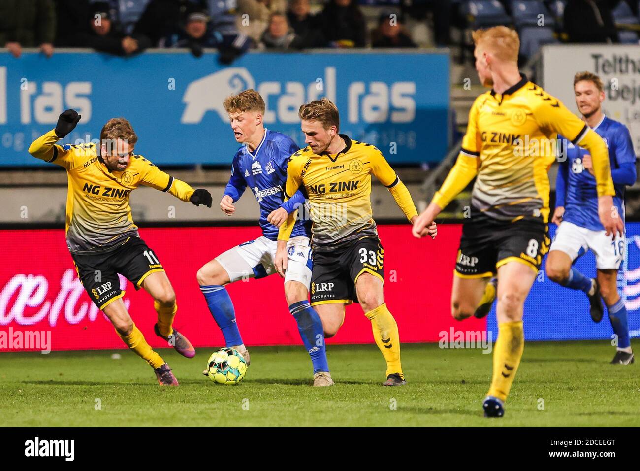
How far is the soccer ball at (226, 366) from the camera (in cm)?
768.4
